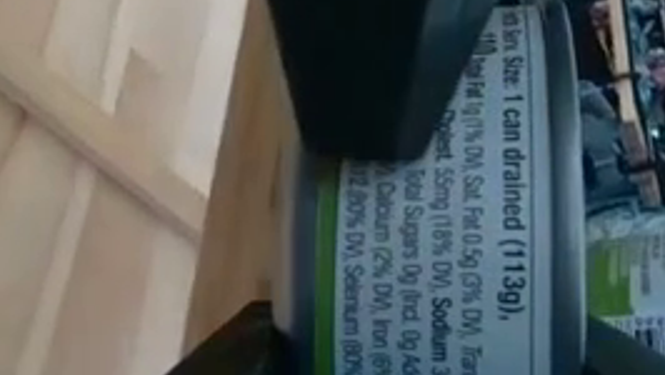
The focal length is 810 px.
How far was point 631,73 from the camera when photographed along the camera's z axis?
122.17 inches

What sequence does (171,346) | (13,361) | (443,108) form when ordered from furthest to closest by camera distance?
(171,346) > (13,361) > (443,108)

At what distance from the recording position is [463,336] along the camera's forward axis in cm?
8.8

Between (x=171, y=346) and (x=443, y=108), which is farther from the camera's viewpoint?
(x=171, y=346)

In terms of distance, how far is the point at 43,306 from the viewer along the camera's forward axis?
31.2cm

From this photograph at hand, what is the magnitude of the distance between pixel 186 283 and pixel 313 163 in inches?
12.29

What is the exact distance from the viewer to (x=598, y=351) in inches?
3.42

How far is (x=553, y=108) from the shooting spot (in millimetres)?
94

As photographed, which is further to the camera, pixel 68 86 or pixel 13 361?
pixel 68 86

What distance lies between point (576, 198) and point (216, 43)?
1.273 feet

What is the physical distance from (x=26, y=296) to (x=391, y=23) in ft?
0.849

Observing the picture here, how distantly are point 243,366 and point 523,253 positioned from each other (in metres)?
0.032

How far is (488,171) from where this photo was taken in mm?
91

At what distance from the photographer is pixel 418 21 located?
0.275 feet

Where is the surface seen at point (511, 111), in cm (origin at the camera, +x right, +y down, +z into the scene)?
(2.0, -0.9, 9.4)

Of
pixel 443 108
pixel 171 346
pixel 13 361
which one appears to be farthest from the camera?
pixel 171 346

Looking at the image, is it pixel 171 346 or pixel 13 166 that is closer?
pixel 13 166

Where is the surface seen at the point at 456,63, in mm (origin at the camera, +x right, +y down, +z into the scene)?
(14, -14, 93)

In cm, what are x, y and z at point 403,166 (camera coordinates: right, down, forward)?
(0.8, -0.2, 9.3)

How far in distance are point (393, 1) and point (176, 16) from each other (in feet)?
1.194

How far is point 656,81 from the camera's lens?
11.312 feet

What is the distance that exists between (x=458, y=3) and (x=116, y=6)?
325 millimetres

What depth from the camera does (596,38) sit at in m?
3.323
